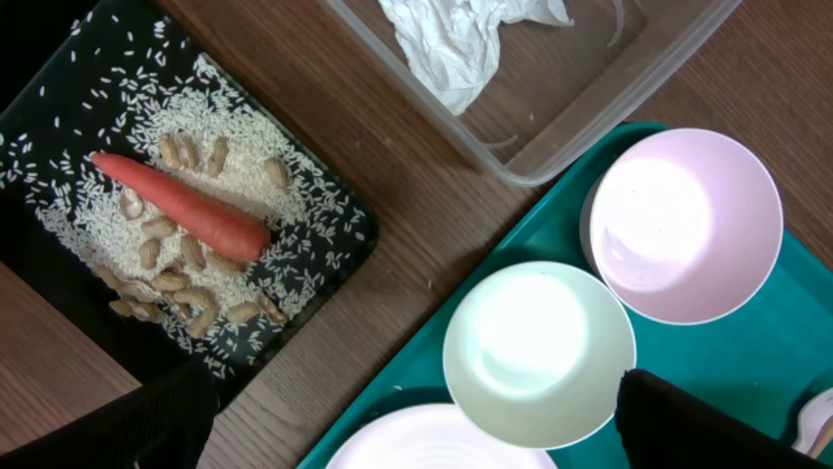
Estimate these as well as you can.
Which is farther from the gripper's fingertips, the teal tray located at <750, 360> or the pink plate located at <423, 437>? the teal tray
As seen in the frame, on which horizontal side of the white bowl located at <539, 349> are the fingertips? left
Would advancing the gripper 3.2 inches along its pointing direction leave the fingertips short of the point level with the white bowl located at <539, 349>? yes
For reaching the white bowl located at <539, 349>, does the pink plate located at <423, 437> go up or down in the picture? up
